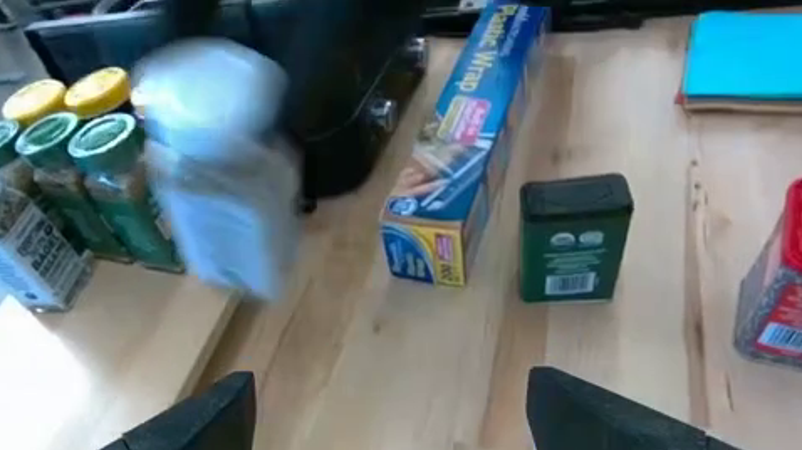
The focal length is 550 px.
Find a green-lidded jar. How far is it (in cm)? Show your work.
Location: (106, 143)
Opposite edges: (94, 120), (170, 271)
Size in the image = √((170 - 94)² + (271 - 120)²) = 169 px
Real size ≈ 11.1 cm
Distance = focal length · real size / size in the image = 550 · 11.1 / 169 = 36.1 cm
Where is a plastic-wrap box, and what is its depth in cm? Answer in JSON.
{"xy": [445, 192], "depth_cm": 36.8}
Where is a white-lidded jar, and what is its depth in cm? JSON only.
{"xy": [2, 229], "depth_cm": 34.5}
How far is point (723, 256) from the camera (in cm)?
35.3
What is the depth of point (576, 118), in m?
0.477
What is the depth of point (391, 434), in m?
0.330
